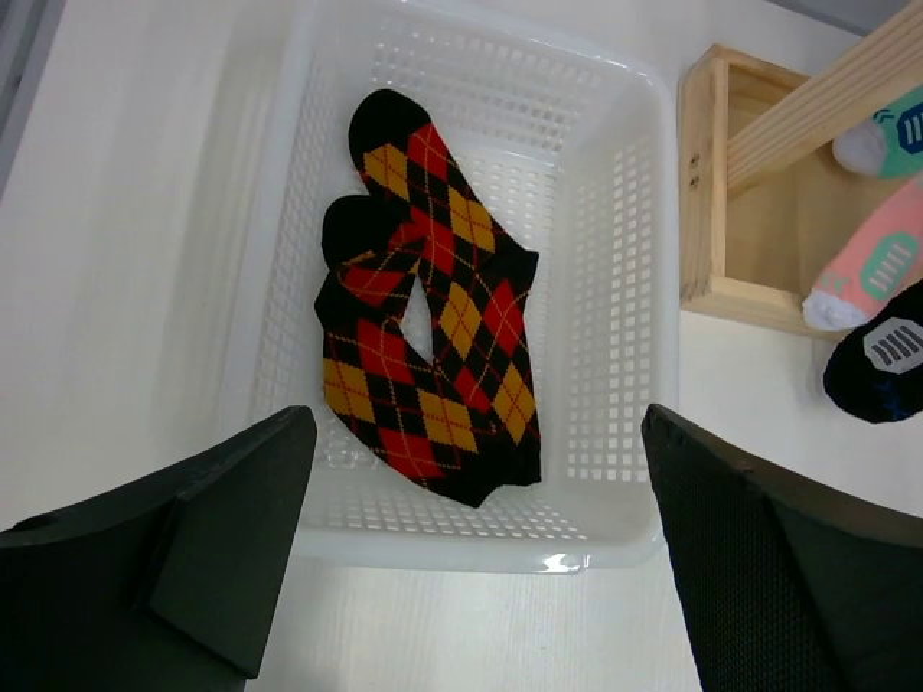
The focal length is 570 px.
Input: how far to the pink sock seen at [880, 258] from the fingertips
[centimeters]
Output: 42 cm
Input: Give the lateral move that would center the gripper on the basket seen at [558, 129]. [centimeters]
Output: right 7 cm
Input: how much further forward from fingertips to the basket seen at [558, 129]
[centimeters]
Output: 34 cm
